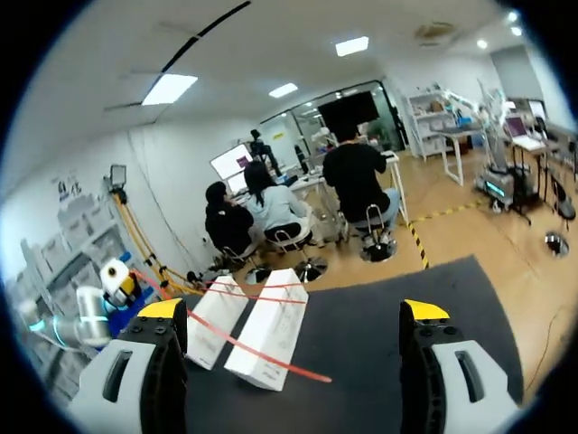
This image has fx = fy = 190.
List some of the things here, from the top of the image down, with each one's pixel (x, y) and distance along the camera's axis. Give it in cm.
1. black television screen: [342, 116], 177.6 cm
2. white desk: [392, 158], 152.1 cm
3. computer monitor: [234, 161], 244.0 cm
4. computer monitor: [237, 183], 267.3 cm
5. black office chair: [289, 237], 148.4 cm
6. stool: [378, 251], 162.8 cm
7. stool: [257, 274], 213.0 cm
8. white box: [222, 311], 47.0 cm
9. white box: [272, 328], 32.0 cm

